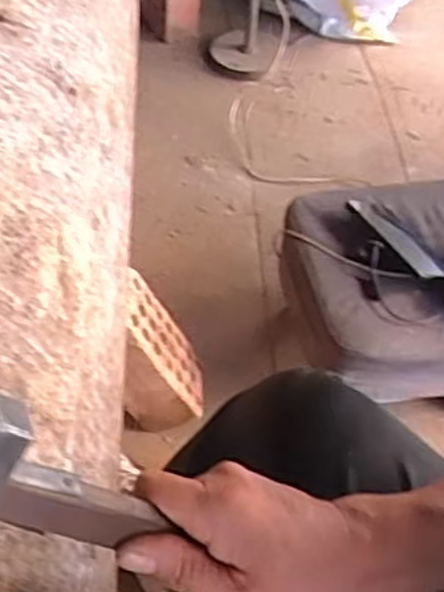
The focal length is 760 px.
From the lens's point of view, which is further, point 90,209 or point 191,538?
point 90,209

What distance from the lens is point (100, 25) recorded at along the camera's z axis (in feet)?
2.488

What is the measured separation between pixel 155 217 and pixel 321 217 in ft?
1.275

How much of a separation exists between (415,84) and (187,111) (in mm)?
495

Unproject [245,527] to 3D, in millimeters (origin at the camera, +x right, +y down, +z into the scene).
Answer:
(11, 112, 367)

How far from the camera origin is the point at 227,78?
1.572 m

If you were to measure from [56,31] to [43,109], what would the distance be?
11.2cm

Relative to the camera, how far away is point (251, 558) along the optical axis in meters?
0.364

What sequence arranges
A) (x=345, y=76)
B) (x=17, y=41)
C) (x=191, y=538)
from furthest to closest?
1. (x=345, y=76)
2. (x=17, y=41)
3. (x=191, y=538)

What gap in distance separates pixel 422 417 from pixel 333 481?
2.021 feet

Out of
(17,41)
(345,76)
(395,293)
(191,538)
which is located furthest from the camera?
(345,76)

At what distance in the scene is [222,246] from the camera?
4.245 feet

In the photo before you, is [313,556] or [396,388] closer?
[313,556]

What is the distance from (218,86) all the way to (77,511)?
1.329 m

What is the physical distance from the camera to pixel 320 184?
141.0 centimetres

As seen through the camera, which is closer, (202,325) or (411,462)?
(411,462)

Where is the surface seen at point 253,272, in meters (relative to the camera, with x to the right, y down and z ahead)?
(0.051, -0.039, 1.273)

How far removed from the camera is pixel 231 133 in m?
1.459

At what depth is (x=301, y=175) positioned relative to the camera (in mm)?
1414

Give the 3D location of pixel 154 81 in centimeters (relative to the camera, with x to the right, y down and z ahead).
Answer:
(-13.7, -42.8, 153.0)

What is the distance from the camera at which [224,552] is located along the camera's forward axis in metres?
0.366

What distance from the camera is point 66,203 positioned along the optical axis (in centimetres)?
56.2

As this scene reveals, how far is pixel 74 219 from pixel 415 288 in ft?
1.681
